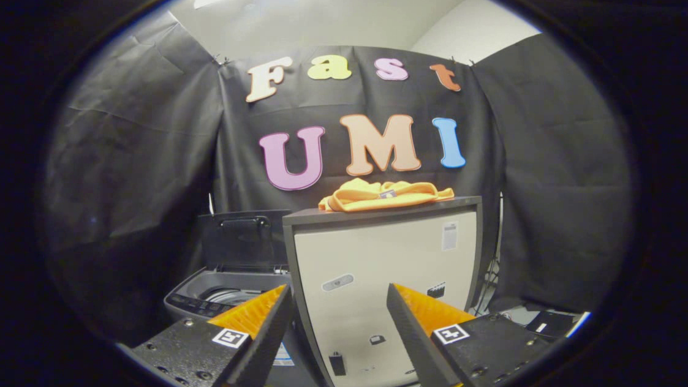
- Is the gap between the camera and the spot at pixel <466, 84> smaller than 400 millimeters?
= no
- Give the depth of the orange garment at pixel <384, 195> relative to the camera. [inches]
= 13.5
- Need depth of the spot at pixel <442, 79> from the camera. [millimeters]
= 872
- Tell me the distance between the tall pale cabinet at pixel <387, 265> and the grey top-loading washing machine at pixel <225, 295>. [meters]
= 0.561
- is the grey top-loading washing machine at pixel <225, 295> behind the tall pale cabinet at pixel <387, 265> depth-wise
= yes
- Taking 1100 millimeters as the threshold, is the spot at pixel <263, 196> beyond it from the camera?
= no
